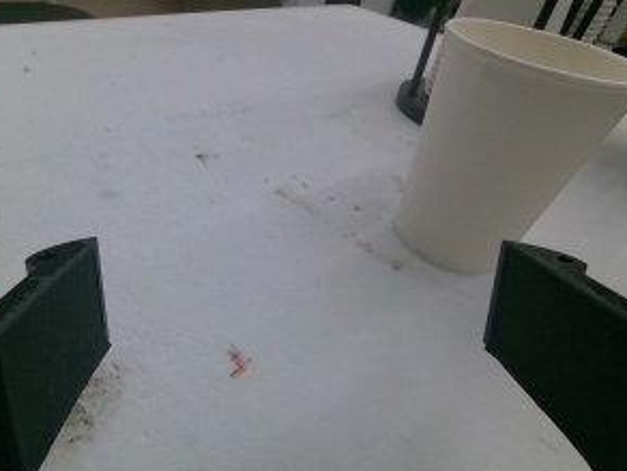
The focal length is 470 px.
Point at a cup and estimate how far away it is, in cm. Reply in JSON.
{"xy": [535, 91], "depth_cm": 15.2}
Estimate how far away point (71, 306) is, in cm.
8.7
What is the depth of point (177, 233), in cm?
20.2
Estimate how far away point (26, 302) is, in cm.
7.2
